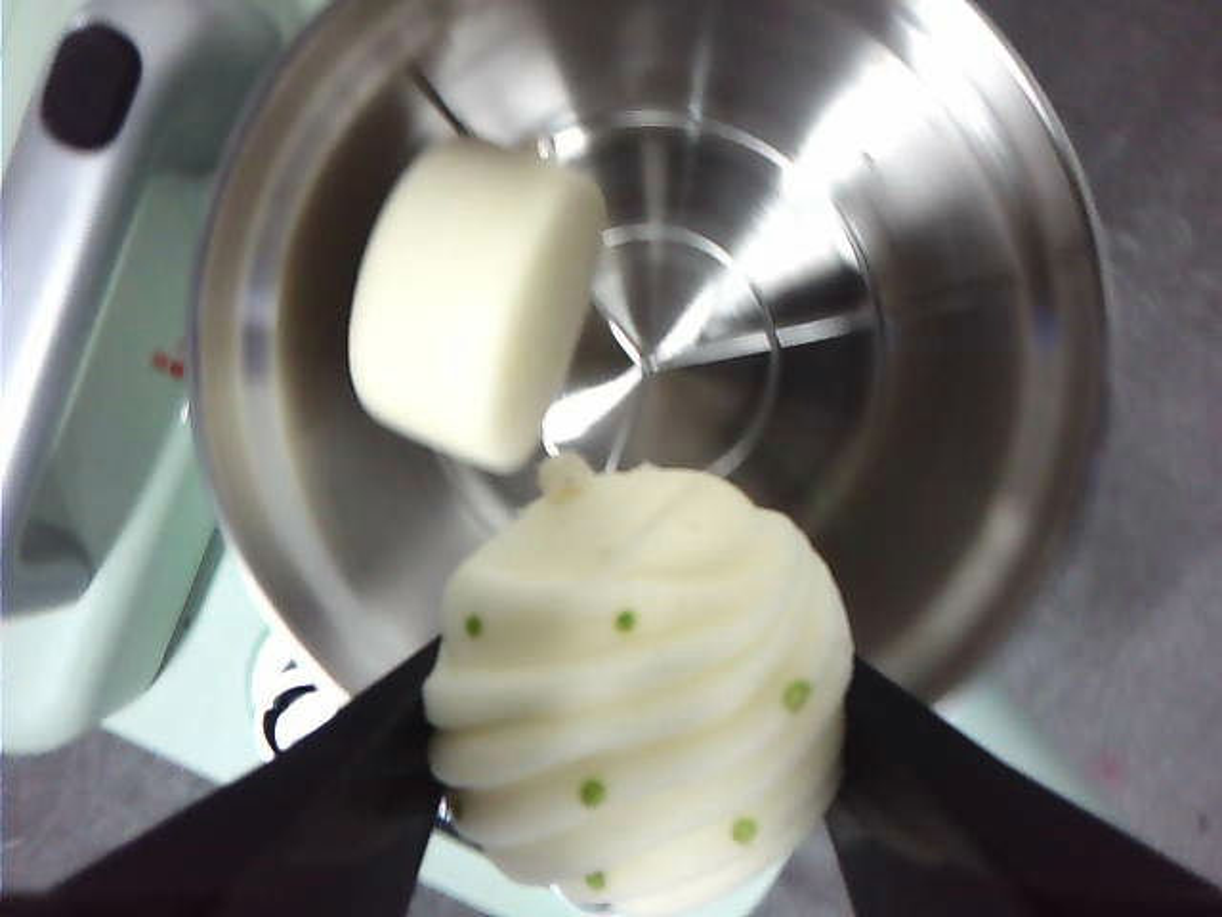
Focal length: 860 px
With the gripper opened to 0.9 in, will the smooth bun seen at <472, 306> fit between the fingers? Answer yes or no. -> no
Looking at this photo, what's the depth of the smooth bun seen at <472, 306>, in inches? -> 6.1 in
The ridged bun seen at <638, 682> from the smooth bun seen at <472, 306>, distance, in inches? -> 3.4 in
